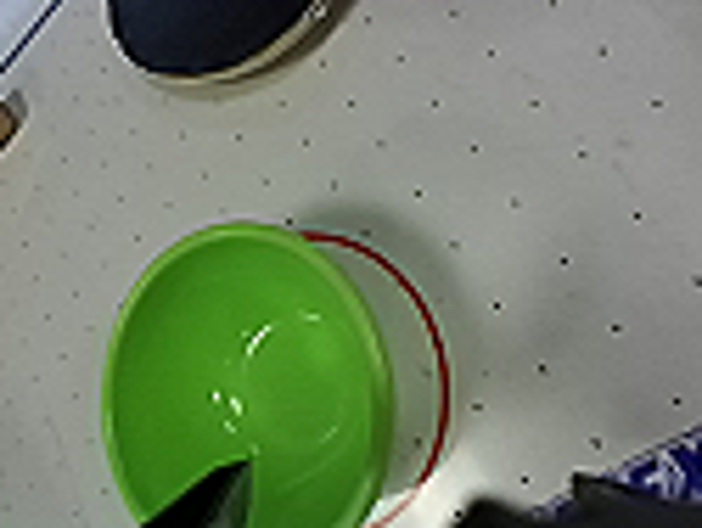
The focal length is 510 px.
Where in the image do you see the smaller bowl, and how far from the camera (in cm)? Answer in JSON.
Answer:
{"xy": [249, 379], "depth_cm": 20.9}

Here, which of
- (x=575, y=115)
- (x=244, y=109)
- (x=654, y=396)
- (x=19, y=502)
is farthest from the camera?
(x=19, y=502)

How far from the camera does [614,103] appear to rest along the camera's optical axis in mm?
169

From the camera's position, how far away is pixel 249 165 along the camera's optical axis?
236 millimetres

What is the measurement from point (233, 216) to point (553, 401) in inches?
6.12

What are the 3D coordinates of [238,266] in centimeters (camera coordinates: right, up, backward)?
(-4.2, -0.1, -18.9)

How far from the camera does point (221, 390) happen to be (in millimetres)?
208

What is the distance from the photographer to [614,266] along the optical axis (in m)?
0.16

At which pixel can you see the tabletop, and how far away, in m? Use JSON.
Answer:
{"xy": [603, 210], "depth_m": 0.166}

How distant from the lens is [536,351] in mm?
170

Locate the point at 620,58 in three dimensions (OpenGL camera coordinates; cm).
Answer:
(8.9, 6.8, -17.0)

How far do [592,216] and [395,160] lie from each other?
75 millimetres

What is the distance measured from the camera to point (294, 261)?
170mm

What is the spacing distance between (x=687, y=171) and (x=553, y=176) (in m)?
0.04

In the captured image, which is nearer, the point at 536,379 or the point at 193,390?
the point at 536,379

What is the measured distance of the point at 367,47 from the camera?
0.21 metres

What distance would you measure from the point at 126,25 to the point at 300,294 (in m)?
0.19

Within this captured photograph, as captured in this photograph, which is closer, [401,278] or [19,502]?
[401,278]

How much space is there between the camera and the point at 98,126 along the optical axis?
0.952 feet
